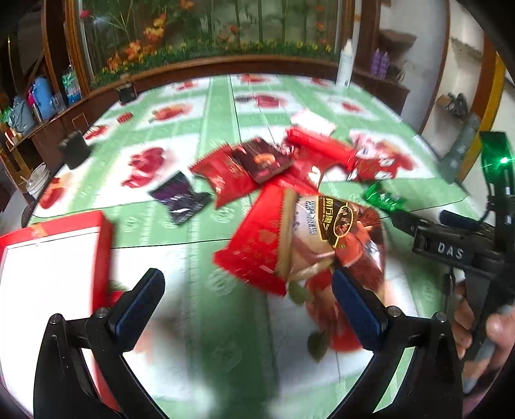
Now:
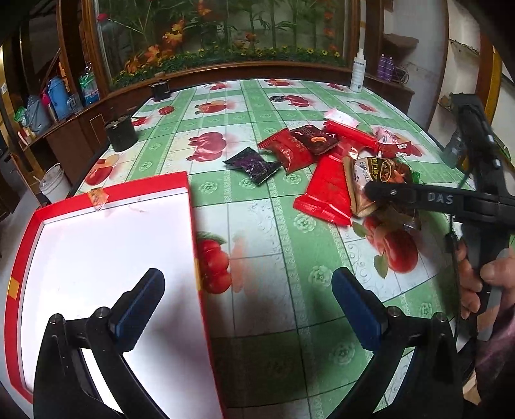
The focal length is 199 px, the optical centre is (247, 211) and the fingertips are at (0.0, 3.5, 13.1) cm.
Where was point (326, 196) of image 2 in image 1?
[254, 248]
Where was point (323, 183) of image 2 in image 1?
[253, 229]
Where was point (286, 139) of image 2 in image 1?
[220, 162]
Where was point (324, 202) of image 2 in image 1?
[248, 258]
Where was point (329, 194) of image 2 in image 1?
[259, 245]
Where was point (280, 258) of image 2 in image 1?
[183, 325]
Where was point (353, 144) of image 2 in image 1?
[318, 160]
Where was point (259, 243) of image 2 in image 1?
[164, 303]
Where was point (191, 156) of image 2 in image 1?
[126, 181]
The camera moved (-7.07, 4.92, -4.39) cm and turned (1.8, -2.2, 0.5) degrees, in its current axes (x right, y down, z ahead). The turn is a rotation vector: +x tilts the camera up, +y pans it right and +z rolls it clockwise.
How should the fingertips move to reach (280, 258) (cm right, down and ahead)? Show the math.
In image 1: (183, 325)
Lens distortion: too large to triangulate
Depth ≈ 16.9 cm
Right of the camera = (x - centre x) * depth / focal length = (280 - 247) * 16.9 / 199 = 2.8 cm
Down from the camera = (y - centre y) * depth / focal length = (258 - 211) * 16.9 / 199 = 4.0 cm
Offset = (right, down, depth) - fingertips = (2.8, 4.0, 16.9) - (0.0, 3.5, 13.1) = (2.8, 0.5, 3.8) cm
Between the fingers? no
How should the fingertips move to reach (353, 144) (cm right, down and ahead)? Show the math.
In image 1: (318, 160)
Lens distortion: too large to triangulate
Depth ≈ 25.6 cm
Right of the camera ≈ 15.9 cm
Down from the camera ≈ -10.1 cm
Offset = (right, down, depth) - fingertips = (15.9, -10.1, 25.6) - (0.0, 3.5, 13.1) = (15.9, -13.6, 12.5) cm
Between the fingers? no
